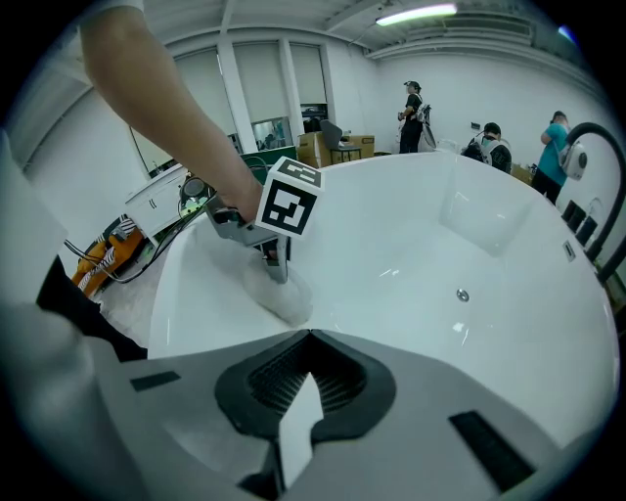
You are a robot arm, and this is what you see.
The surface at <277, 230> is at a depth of 0.167 metres.
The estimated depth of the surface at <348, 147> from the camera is 1.683 metres.
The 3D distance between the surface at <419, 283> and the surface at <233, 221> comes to 0.688 metres.
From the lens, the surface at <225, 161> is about 0.133 metres away.
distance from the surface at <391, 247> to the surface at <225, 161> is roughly 0.633 metres
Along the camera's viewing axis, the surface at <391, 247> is 0.588 metres out.
